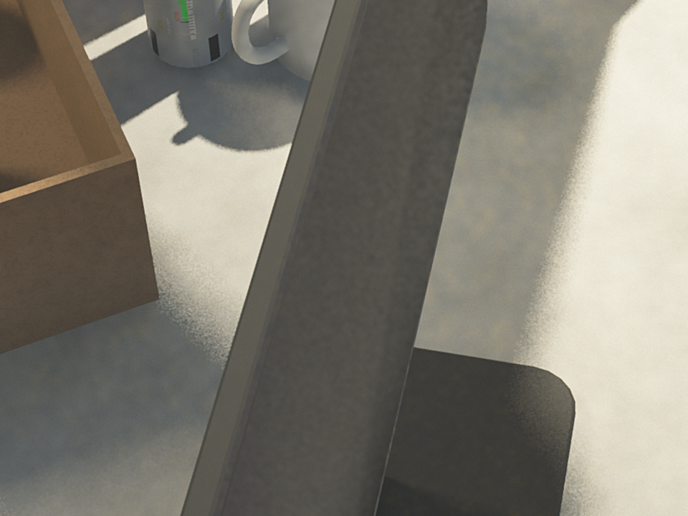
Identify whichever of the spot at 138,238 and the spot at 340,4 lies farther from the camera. spot at 138,238
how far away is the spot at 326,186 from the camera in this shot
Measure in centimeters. 54.6
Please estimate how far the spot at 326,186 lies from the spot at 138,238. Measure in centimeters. 44.1
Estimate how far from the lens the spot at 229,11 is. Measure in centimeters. 110.9
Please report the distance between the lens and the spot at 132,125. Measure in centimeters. 110.0
